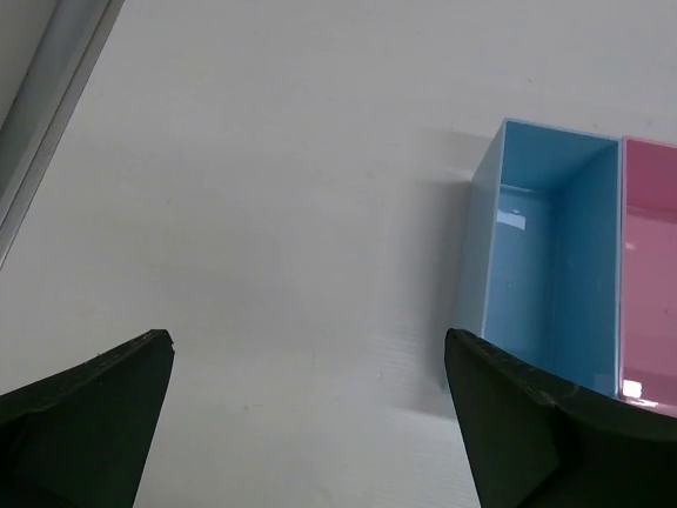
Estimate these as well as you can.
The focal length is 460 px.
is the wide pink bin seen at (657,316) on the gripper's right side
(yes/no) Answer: yes
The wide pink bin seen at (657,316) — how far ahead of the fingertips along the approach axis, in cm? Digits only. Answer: 10.3
